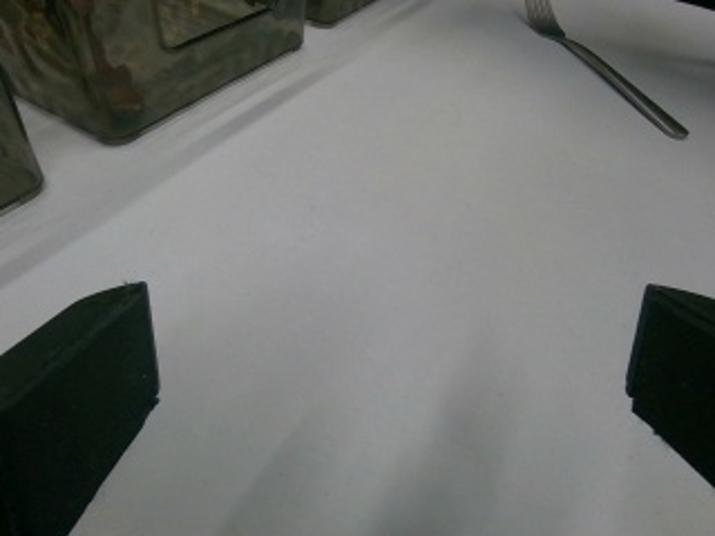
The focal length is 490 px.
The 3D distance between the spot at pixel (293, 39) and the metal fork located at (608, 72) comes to 21.1 cm.
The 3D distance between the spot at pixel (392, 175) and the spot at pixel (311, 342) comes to 10.1 cm.
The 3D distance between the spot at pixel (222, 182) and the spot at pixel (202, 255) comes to 4.4 cm.
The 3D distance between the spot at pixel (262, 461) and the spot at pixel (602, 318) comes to 13.3 cm.
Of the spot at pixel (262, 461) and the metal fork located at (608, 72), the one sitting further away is the metal fork located at (608, 72).
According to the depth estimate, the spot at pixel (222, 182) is 20.8 cm from the camera.
